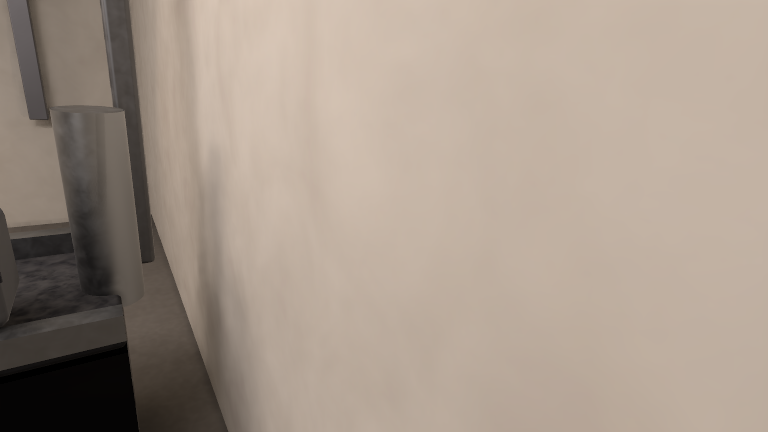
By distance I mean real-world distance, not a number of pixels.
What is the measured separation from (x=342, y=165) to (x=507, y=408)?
449 millimetres

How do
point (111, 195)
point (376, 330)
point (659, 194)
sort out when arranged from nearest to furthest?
point (659, 194)
point (376, 330)
point (111, 195)

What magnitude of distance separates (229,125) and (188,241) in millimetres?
1293

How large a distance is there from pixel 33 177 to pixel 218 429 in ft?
10.88

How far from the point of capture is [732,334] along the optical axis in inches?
10.99

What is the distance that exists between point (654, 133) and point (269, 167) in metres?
0.88

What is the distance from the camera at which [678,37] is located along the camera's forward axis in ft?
0.94

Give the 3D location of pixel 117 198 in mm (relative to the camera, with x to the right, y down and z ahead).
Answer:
(-906, -59, 1398)

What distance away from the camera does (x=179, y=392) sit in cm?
216.1

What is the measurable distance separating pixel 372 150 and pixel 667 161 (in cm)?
40.3

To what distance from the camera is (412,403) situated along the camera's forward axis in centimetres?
61.5

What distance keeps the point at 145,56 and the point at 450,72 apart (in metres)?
3.47

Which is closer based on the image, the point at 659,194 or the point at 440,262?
the point at 659,194

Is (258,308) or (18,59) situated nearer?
(258,308)

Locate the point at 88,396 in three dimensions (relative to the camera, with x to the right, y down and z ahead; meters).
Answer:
(-0.916, 0.559, 1.275)

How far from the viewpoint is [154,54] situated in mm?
2694

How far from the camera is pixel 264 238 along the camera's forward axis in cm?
113.9

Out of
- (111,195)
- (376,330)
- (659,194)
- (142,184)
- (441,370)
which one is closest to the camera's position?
(659,194)

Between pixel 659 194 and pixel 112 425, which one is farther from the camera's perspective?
pixel 112 425

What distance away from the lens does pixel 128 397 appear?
1.35 m

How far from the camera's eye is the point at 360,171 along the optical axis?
2.185 feet

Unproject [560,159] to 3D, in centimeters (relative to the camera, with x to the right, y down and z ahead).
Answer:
(15.9, -5.1, 37.1)

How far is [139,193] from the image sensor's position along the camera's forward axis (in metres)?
1.72
